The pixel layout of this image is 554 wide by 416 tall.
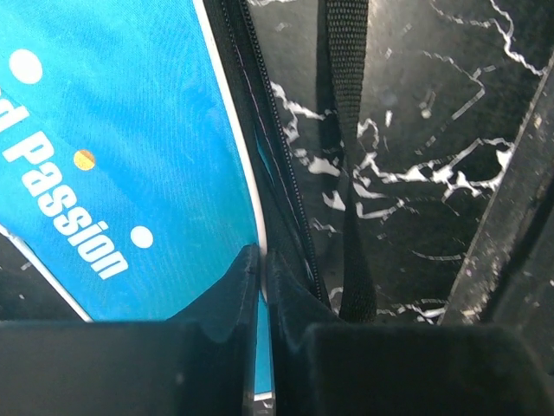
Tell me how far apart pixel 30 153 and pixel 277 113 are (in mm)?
104

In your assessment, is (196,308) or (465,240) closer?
(196,308)

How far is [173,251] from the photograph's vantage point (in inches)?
6.76

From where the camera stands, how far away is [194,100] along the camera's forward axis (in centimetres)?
14.7

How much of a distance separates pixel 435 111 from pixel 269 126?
75 millimetres

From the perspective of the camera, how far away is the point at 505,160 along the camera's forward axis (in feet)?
0.590

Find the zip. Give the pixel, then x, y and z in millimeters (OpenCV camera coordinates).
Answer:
(291, 196), at (6, -5, 170)

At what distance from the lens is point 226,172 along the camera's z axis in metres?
0.159

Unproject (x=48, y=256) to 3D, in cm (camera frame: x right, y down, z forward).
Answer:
(-10.5, 2.3, 16.9)

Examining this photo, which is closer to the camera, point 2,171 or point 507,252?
point 2,171

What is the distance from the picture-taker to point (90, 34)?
5.40 inches

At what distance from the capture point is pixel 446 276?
0.205 metres

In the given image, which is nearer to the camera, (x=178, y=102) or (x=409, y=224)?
(x=178, y=102)

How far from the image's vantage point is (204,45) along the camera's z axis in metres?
0.140

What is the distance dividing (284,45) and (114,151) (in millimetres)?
82

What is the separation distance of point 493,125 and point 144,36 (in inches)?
6.08

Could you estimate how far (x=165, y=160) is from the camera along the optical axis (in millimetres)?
156

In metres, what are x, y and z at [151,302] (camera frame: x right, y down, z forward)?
(-0.061, 0.046, 0.181)
